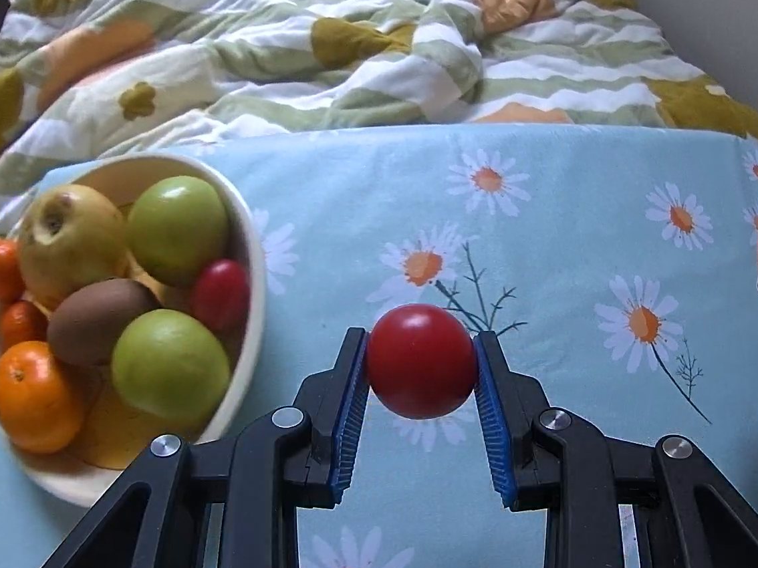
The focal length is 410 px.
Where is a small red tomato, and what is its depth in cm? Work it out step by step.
Position in the image: (419, 351)
Edge pixels: (365, 361), (476, 361)
Span in the image = 476 − 365 = 111 px
True span ≈ 3.0 cm
Distance from the camera = focal length × true span ÷ span in the image = 410 × 3.0 ÷ 111 = 11.1 cm
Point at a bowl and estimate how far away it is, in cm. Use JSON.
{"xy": [122, 178], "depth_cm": 20.8}
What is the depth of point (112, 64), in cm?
54.7
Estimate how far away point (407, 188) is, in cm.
25.1
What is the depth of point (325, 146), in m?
0.27
